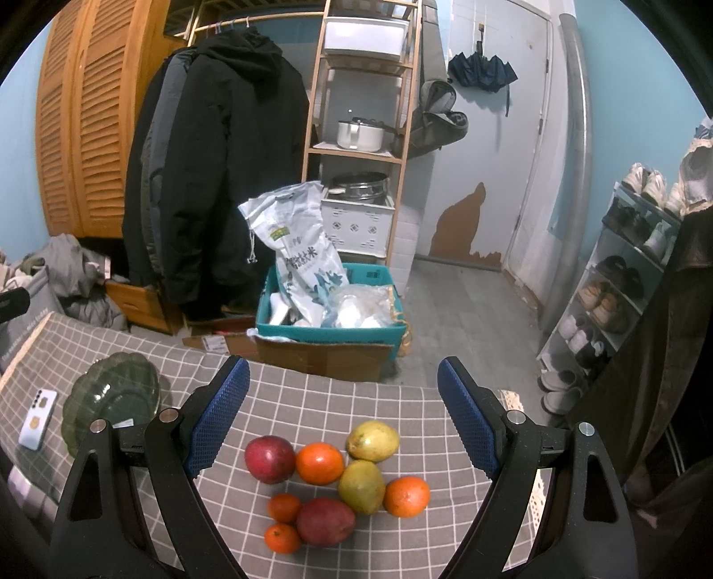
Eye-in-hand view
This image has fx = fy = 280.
pixel of the clustered fruits - x=334, y=477
